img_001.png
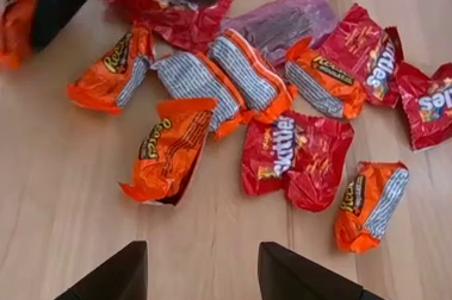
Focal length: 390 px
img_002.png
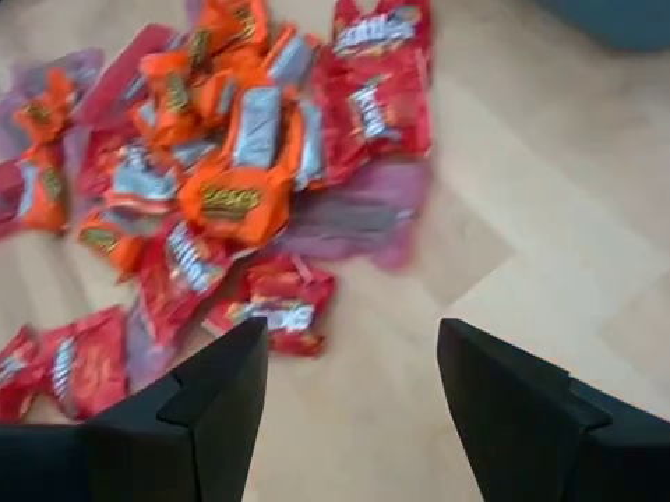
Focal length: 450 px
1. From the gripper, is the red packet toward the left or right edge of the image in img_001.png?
right
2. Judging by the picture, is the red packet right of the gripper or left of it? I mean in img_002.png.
left
